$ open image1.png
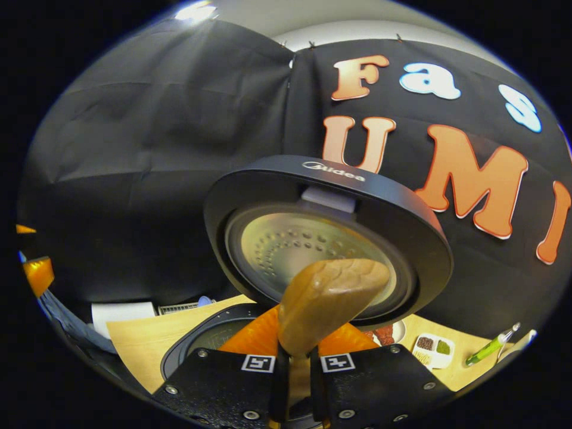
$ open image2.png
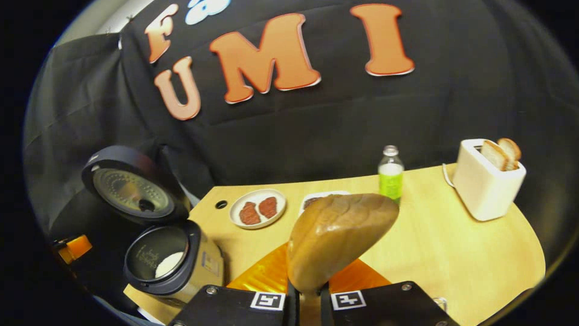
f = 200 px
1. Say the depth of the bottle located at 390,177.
approximately 41.1cm
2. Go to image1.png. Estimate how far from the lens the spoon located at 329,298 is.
approximately 7.0cm
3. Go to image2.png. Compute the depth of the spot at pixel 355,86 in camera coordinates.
approximately 56.2cm
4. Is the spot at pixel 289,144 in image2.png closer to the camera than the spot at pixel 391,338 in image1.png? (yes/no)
no
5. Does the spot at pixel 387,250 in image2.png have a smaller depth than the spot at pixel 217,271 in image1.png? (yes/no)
yes
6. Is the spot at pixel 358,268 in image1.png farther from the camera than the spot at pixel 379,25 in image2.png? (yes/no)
no
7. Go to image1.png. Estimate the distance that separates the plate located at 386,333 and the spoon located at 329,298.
approximately 51.7cm
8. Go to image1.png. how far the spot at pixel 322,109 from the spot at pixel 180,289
approximately 130.2cm
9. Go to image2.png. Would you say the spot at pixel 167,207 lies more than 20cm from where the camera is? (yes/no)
yes
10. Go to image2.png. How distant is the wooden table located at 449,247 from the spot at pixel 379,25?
approximately 74.5cm
